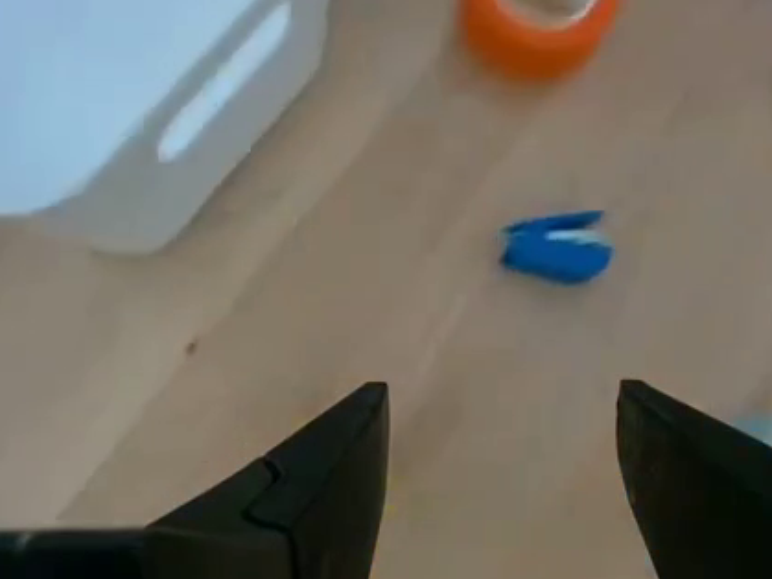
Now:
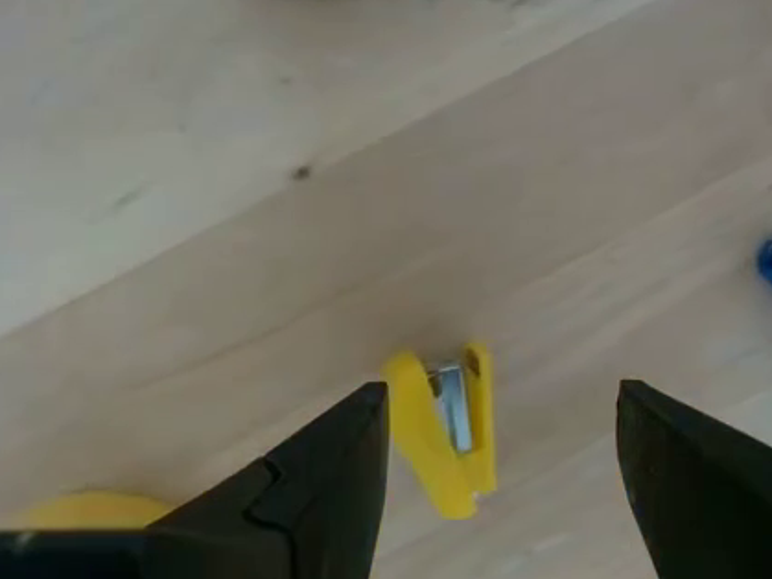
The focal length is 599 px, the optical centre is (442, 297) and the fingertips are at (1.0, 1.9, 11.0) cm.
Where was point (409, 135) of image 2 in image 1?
[248, 295]
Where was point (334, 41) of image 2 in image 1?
[180, 266]
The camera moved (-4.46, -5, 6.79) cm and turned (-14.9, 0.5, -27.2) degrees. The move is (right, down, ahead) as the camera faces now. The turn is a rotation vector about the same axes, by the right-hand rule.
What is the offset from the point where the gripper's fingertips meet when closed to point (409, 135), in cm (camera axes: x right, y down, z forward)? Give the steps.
In image 1: (248, 295)
Lens distortion: small
Corrected for the turn = (248, 295) rotated by (14.9, -0.5, 27.2) degrees = (293, 44)
Parallax in x = 293 - 409 = -116 px
Pixels from centre = 293 - 442 = -149 px
Depth = (focal length * move right - pixels from centre * move ahead) / parallax = (599 * (-4.46) - (-149) * 6.79) / (-116) = (-2671.54 - (-1011.71)) / (-116) = -1659.83 / (-116) = 14.3 cm
Right of the camera = (x - centre x) * depth / focal length = (409 - 442) * 14.3 / 599 = -0.8 cm
Down from the camera = (y - centre y) * depth / focal length = (135 - 297) * 14.3 / 599 = -3.9 cm
Offset = (right, down, depth) - fingertips = (-0.8, -3.9, 14.3) - (1.0, 1.9, 11.0) = (-1.8, -5.8, 3.3) cm
Between the fingers? no
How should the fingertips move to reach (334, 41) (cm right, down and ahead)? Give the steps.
In image 1: (180, 266)
Lens distortion: small
Corrected for the turn = (180, 266) rotated by (14.9, -0.5, 27.2) degrees = (239, -21)
Parallax in x = 239 - 334 = -95 px
Pixels from centre = 239 - 442 = -203 px
Depth = (focal length * move right - pixels from centre * move ahead) / parallax = (599 * (-4.46) - (-203) * 6.79) / (-95) = (-2671.54 - (-1378.37)) / (-95) = -1293.17 / (-95) = 13.6 cm
Right of the camera = (x - centre x) * depth / focal length = (334 - 442) * 13.6 / 599 = -2.5 cm
Down from the camera = (y - centre y) * depth / focal length = (41 - 297) * 13.6 / 599 = -5.8 cm
Offset = (right, down, depth) - fingertips = (-2.5, -5.8, 13.6) - (1.0, 1.9, 11.0) = (-3.5, -7.7, 2.6) cm
Between the fingers? no
